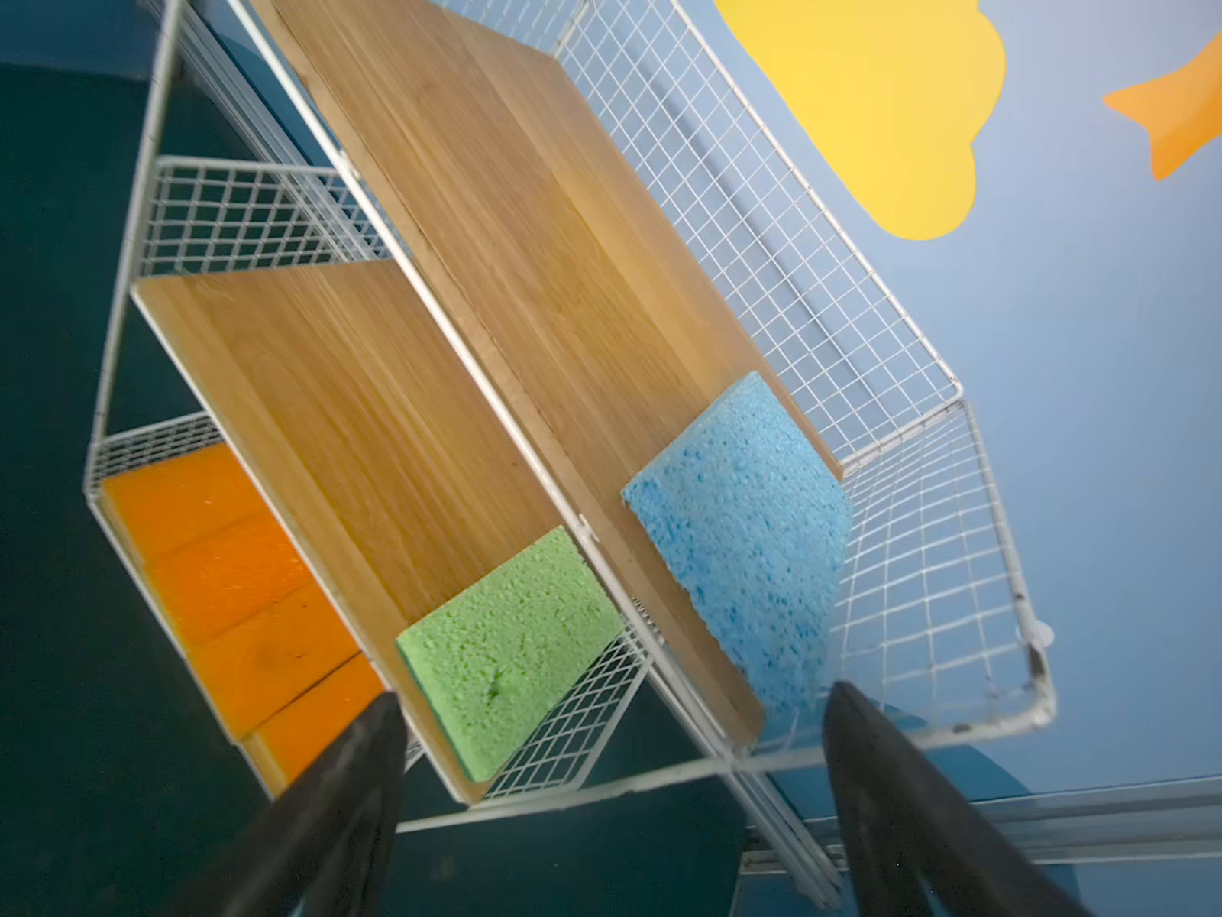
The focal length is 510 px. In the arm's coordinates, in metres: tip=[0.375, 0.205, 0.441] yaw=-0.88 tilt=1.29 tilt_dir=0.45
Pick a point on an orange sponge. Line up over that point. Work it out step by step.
Orange sponge: at (257, 666)
Spot straight below the gripper: (187, 868)
Gap right in the picture: about -0.010 m (as if seen from straight overhead; perspective puts the point's pixel right of the landing spot)
Gap up in the picture: about 0.107 m
Picture right, in the arm's axes = (cos(yaw), sin(yaw)) = (cos(-0.88), sin(-0.88)) = (0.637, -0.771)
Picture up, in the arm's axes = (-sin(yaw), cos(yaw)) = (0.771, 0.637)
Move = gap right * picture right + gap up * picture up = -0.010 * (0.637, -0.771) + 0.107 * (0.771, 0.637) = (0.076, 0.076) m
New position = tip + move = (0.375, 0.205) + (0.076, 0.076) = (0.451, 0.281) m
Length of the move = sqrt(0.076^2 + 0.076^2) = 0.107 m
Lined up before moving (within 0.02 m)? 0.107 >= 0.02, so no
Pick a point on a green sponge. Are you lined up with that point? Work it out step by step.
Green sponge: at (505, 647)
Spot straight below the gripper: (187, 868)
Gap right in the picture: about 0.065 m
Gap up in the picture: about 0.069 m
Picture right, in the arm's axes = (cos(yaw), sin(yaw)) = (cos(-0.88), sin(-0.88)) = (0.637, -0.771)
Picture up, in the arm's axes = (-sin(yaw), cos(yaw)) = (0.771, 0.637)
Move = gap right * picture right + gap up * picture up = 0.065 * (0.637, -0.771) + 0.069 * (0.771, 0.637) = (0.095, -0.006) m
New position = tip + move = (0.375, 0.205) + (0.095, -0.006) = (0.470, 0.199) m
Length of the move = sqrt(0.095^2 + (-0.006)^2) = 0.095 m
Lined up (within 0.02 m)? 0.095 >= 0.02, so no
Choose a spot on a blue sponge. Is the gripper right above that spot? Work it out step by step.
Blue sponge: at (740, 504)
Spot straight below the gripper: (187, 868)
Gap right in the picture: about 0.062 m
Gap up in the picture: about 0.068 m
Picture right, in the arm's axes = (cos(yaw), sin(yaw)) = (cos(-0.88), sin(-0.88)) = (0.637, -0.771)
Picture up, in the arm's axes = (-sin(yaw), cos(yaw)) = (0.771, 0.637)
Move = gap right * picture right + gap up * picture up = 0.062 * (0.637, -0.771) + 0.068 * (0.771, 0.637) = (0.092, -0.004) m
New position = tip + move = (0.375, 0.205) + (0.092, -0.004) = (0.467, 0.201) m
Length of the move = sqrt(0.092^2 + (-0.004)^2) = 0.092 m
Lined up (within 0.02 m)? 0.092 >= 0.02, so no
